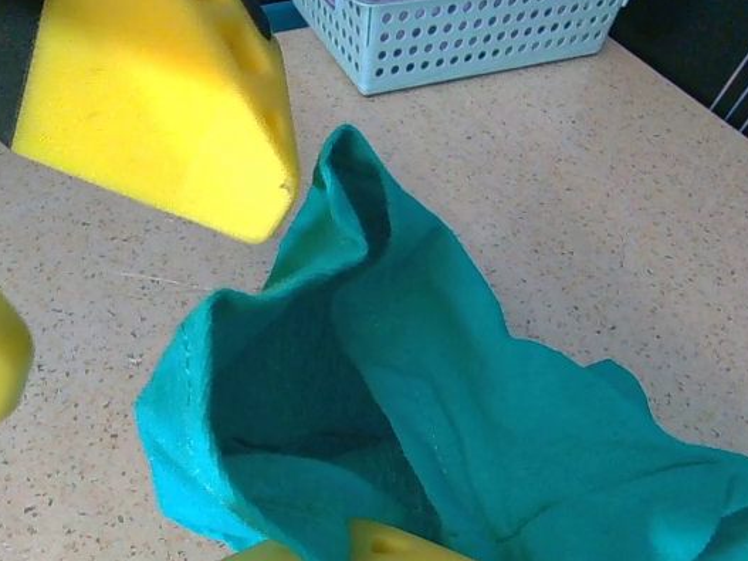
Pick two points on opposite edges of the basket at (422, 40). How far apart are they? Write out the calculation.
Physical size ≈ 27.7 cm
Edges: (325, 44), (602, 44)
Apparent size = 602 − 325 = 277 px
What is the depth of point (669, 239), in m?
0.420
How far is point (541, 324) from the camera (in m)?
0.366
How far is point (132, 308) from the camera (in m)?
0.356
